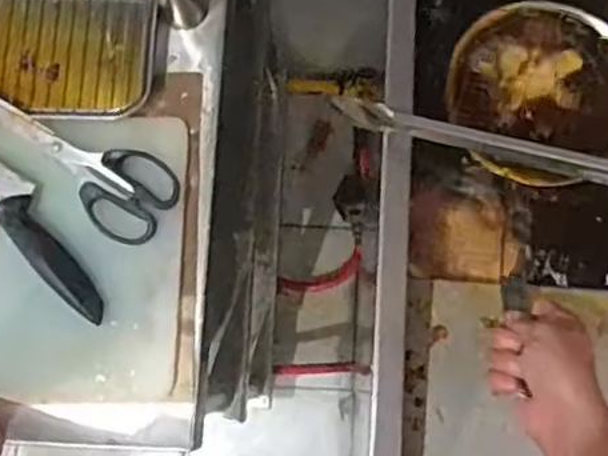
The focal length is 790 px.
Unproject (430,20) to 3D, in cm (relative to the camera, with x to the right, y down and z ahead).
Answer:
(13.1, -21.5, 80.0)

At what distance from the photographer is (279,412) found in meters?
1.450

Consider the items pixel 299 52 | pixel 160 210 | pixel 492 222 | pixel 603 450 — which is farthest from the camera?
pixel 299 52

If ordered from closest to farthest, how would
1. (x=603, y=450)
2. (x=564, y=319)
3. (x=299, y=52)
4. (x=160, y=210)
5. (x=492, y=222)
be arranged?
1. (x=603, y=450)
2. (x=564, y=319)
3. (x=160, y=210)
4. (x=492, y=222)
5. (x=299, y=52)

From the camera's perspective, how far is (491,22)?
0.787 m

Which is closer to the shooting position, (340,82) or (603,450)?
(603,450)

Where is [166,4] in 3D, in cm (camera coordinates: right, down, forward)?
(-11.8, -19.1, 66.4)

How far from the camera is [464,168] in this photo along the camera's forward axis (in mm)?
773

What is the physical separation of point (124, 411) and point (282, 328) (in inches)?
34.76

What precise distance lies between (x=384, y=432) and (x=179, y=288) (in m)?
0.199

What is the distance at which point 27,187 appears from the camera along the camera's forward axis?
0.651 m

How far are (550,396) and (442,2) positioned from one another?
1.411ft

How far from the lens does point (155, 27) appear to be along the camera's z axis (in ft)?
2.216

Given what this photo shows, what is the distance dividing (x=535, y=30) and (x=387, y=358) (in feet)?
1.291

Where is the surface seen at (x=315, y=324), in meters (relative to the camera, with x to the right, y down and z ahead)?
(0.022, 0.184, 1.521)

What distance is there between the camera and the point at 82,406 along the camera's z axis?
0.637 m

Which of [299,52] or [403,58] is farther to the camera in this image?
[299,52]

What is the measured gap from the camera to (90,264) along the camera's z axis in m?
0.639

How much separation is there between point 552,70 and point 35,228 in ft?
1.653

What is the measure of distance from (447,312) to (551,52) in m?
0.294

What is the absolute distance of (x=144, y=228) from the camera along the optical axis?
642mm

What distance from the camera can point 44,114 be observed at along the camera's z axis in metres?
0.660

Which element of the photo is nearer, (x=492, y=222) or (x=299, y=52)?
(x=492, y=222)
